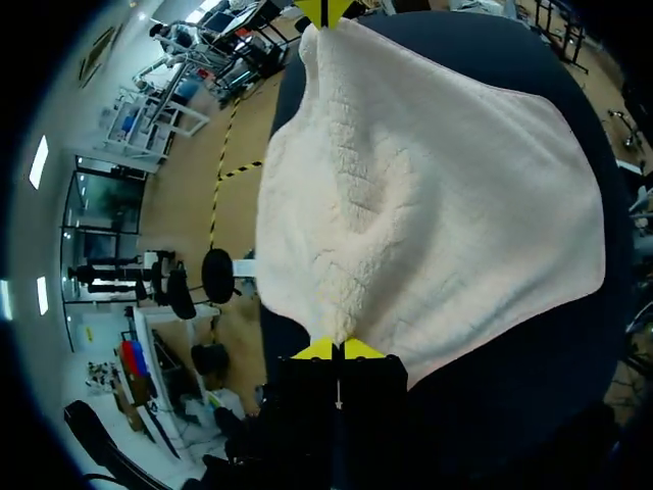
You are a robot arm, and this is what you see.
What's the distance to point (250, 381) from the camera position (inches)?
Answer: 53.8 in
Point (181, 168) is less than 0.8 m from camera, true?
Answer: no
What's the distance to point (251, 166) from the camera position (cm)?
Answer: 143.8 cm
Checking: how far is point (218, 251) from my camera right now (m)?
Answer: 1.031 m
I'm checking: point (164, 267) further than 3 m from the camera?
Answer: no
